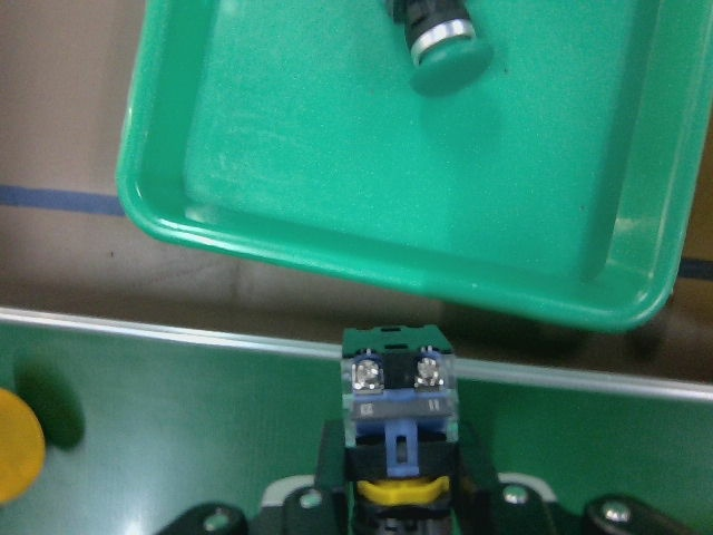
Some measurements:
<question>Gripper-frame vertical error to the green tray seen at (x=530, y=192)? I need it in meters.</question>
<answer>0.083 m up</answer>
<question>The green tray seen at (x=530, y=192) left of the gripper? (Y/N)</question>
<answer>N</answer>
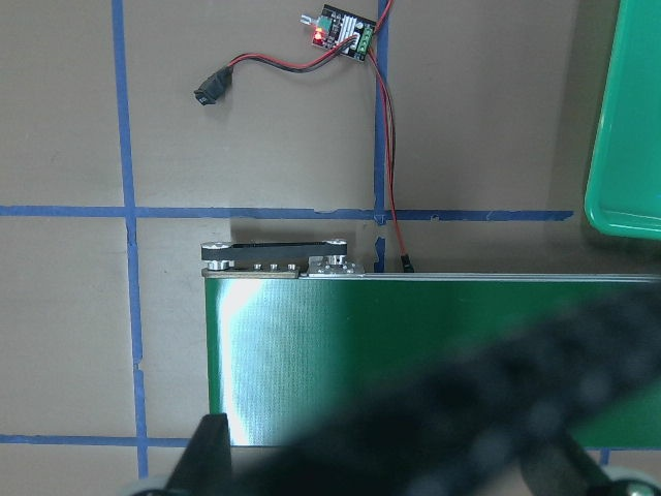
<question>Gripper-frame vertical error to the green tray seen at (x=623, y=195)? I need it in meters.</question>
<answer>0.075 m up</answer>
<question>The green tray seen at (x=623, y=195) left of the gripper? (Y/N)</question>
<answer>N</answer>
